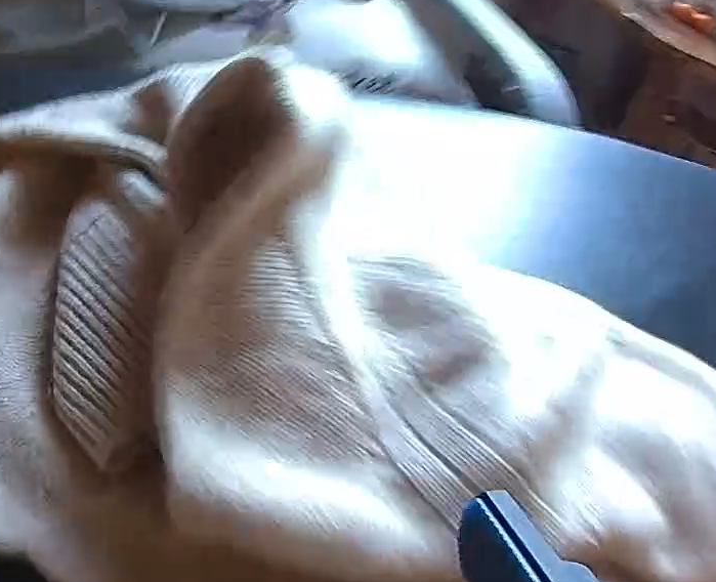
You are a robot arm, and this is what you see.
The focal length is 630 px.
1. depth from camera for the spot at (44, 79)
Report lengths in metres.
Seen from the camera, the spot at (44, 79) lies at a depth of 0.408 m.
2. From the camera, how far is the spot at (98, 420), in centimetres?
The estimated depth of the spot at (98, 420) from the camera is 20.6 cm.
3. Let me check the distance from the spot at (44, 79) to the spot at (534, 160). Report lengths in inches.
A straight line from the spot at (44, 79) to the spot at (534, 160) would be 14.8 in long.
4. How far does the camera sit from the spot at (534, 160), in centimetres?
The estimated depth of the spot at (534, 160) from the camera is 47.6 cm.
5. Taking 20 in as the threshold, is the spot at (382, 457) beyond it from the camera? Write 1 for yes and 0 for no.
0
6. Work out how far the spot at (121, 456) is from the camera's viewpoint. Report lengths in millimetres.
The spot at (121, 456) sits 202 mm from the camera.
